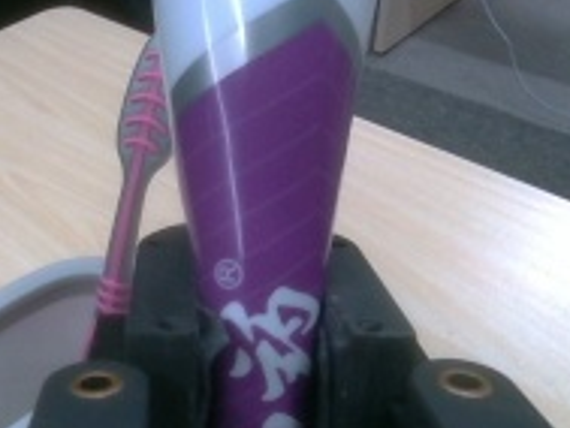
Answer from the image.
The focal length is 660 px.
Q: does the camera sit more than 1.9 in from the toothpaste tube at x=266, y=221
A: Yes
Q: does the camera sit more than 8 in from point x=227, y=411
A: No
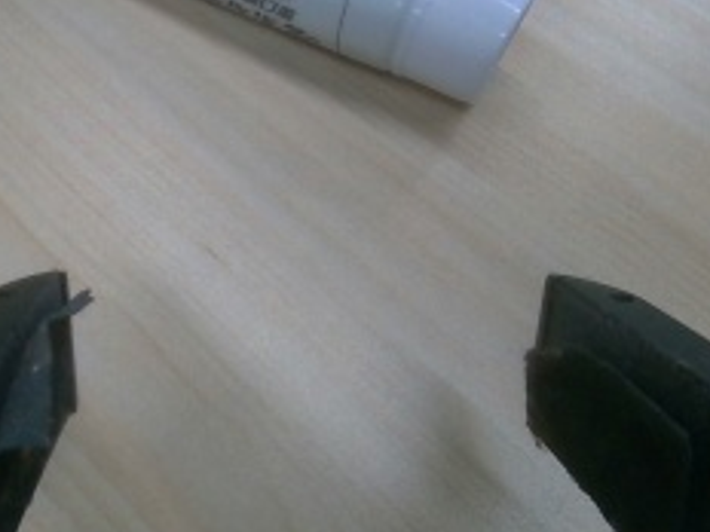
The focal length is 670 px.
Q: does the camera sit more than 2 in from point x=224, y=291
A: Yes
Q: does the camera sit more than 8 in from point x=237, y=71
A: No
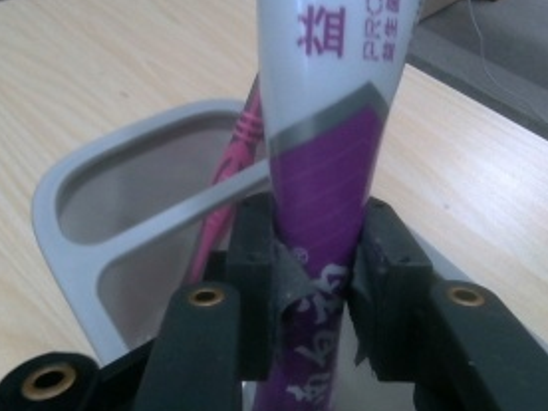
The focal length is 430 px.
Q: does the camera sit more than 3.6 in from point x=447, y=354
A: No
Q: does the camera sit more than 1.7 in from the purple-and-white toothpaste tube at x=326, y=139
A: Yes
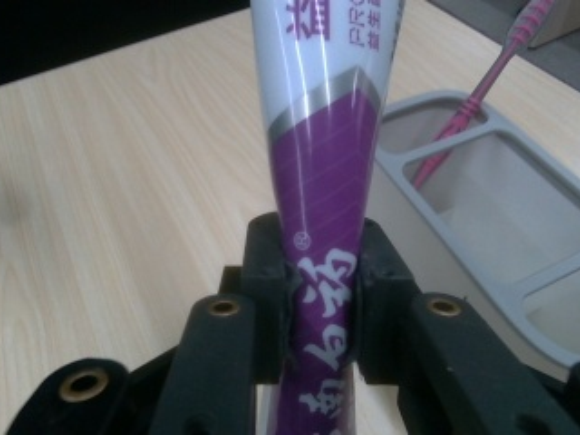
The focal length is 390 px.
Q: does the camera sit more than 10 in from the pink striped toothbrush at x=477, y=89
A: No
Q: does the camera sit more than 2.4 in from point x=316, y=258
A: Yes
